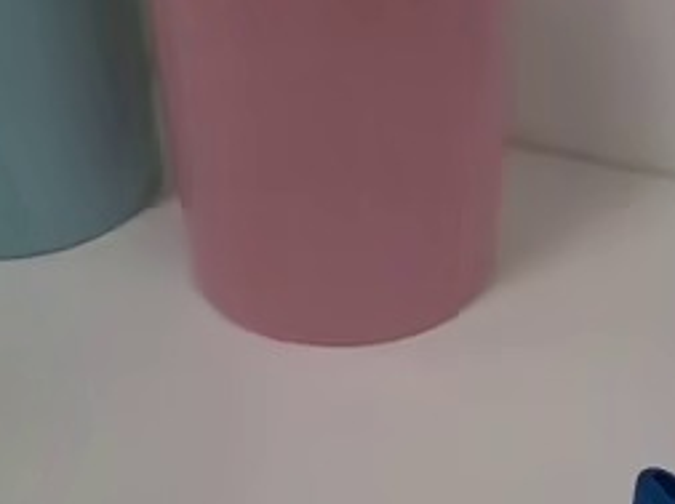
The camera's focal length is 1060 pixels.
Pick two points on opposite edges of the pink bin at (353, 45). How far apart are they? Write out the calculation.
Actual span ~ 13.9 cm
Edges: (158, 45), (505, 45)
Apparent span = 505 - 158 = 347 px
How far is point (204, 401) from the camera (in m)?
0.44
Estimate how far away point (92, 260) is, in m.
0.53
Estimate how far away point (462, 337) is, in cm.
45.8
